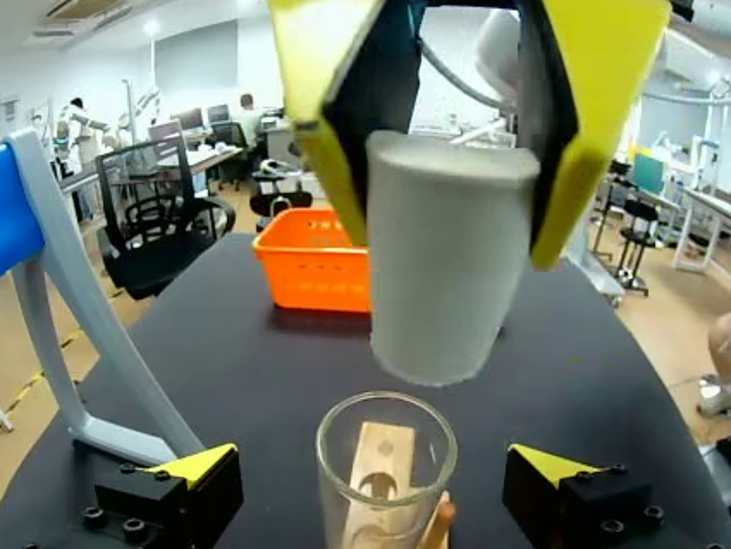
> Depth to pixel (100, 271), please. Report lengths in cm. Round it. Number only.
233
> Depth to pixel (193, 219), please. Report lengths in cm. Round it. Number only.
156
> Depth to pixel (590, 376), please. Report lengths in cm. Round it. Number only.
34
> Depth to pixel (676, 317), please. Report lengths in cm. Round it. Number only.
186
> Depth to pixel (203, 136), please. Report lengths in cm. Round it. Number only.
445
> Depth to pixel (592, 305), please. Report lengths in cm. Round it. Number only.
48
